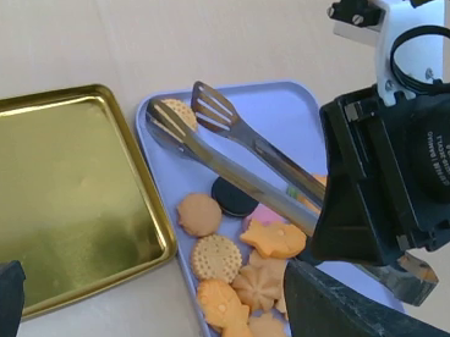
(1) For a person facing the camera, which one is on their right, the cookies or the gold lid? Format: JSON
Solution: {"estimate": "the gold lid"}
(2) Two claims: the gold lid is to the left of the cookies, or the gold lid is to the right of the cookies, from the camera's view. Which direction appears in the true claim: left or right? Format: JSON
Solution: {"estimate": "left"}
